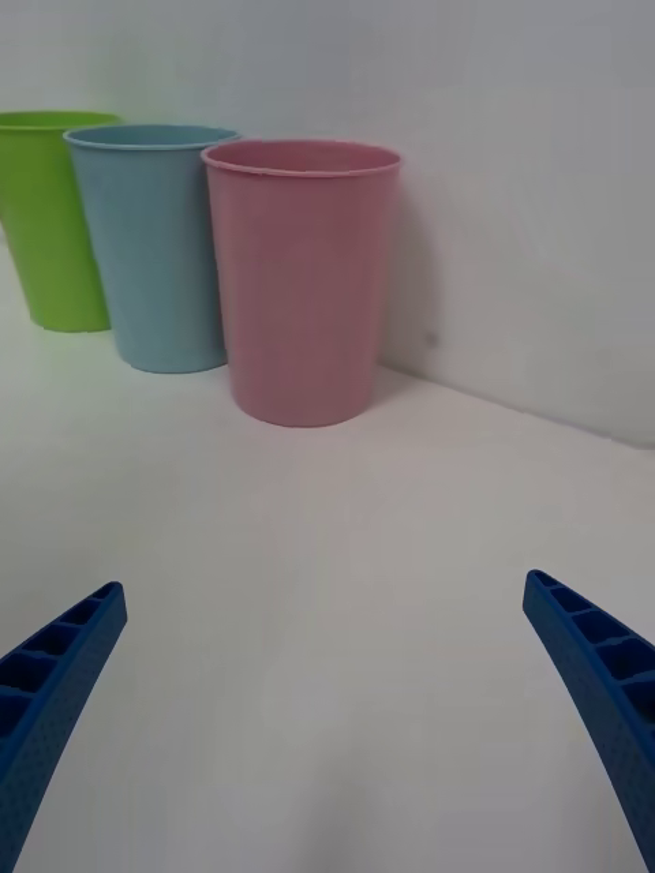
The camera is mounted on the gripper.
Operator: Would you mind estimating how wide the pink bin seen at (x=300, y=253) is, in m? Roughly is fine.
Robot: Looks like 0.14 m.
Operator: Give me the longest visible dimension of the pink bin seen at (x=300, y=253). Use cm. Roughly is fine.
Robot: Estimated 27 cm.
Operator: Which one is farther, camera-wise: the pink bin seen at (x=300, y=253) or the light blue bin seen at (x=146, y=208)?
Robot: The light blue bin is more distant.
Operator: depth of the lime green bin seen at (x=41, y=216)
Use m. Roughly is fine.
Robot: The depth is 0.57 m.
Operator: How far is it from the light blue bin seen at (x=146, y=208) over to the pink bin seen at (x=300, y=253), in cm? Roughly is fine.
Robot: 17 cm
